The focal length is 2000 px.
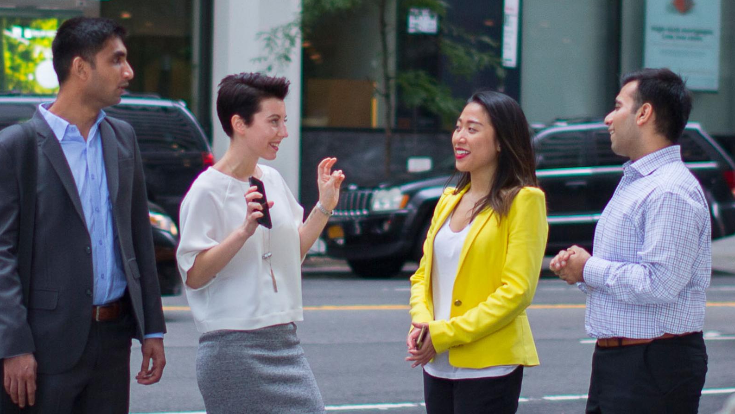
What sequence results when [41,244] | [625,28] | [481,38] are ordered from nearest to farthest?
[41,244] < [481,38] < [625,28]

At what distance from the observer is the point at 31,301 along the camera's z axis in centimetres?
631

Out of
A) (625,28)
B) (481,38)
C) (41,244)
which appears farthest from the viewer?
(625,28)

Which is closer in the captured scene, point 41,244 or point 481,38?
point 41,244

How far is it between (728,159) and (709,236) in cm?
2094

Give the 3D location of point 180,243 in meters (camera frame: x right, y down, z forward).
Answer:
(-0.62, 0.12, 6.65)

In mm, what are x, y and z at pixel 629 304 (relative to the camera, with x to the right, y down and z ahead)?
(854, 318, 6511)

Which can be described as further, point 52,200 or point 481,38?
point 481,38

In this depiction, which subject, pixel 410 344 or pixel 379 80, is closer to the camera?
pixel 410 344

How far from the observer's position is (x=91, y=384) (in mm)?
6555

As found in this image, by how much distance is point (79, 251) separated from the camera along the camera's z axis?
6395 mm

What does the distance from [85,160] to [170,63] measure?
28.9 meters

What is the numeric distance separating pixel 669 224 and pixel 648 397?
57 cm

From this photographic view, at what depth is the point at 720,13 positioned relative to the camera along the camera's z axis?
134ft

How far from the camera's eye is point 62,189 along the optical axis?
6411 millimetres

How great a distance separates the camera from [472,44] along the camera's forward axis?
118 feet

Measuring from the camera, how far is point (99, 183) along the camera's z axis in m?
6.65

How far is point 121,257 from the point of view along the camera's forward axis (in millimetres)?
6657

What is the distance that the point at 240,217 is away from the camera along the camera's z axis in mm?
6793

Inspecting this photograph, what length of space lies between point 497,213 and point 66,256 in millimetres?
1442

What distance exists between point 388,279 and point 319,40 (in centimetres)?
1103

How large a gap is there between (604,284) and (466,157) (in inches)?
29.1

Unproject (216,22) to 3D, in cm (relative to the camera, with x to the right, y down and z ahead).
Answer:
(-264, -323, 3491)
